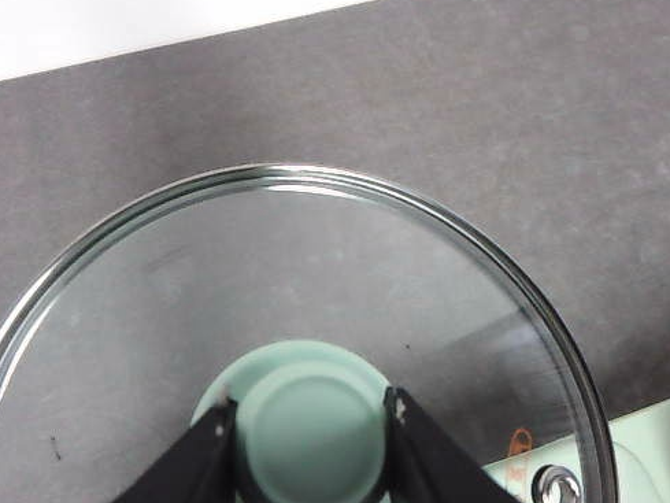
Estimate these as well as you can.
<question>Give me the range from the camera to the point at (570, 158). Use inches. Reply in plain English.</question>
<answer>Along the camera's viewing axis, the point at (570, 158) is 19.4 in out.</answer>
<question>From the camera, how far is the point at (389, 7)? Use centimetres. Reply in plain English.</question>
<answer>In camera coordinates, the point at (389, 7) has a depth of 53.8 cm.</answer>
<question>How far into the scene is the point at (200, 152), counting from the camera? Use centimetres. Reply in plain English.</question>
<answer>The camera sees the point at (200, 152) at a depth of 46.4 cm.</answer>
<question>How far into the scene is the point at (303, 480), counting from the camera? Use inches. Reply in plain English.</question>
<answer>The distance from the camera to the point at (303, 480) is 4.1 in.</answer>
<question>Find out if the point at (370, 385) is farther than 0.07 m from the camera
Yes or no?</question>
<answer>Yes.</answer>
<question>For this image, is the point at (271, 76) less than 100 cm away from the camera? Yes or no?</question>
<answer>Yes.</answer>
